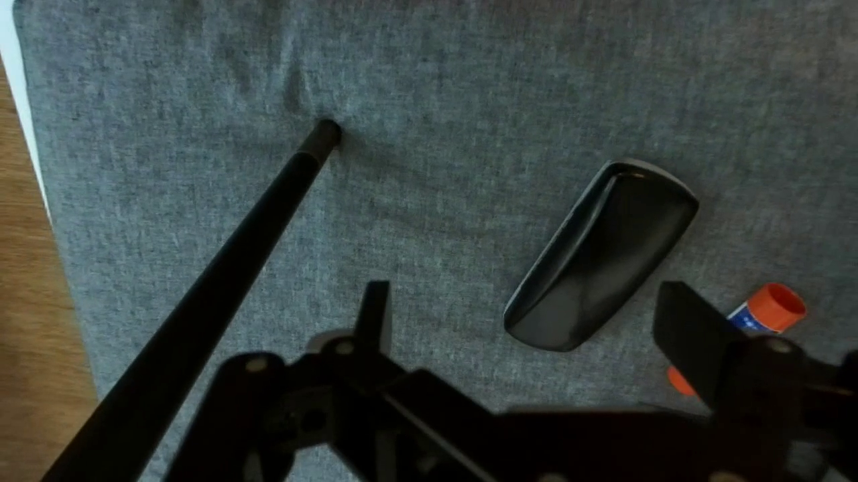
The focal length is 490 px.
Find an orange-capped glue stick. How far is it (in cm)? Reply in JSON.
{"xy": [771, 311], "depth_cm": 30.3}
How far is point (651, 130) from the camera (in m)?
0.294
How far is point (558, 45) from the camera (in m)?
0.288
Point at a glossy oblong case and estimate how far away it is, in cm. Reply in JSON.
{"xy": [600, 260], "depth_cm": 30.9}
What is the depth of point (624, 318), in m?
0.363
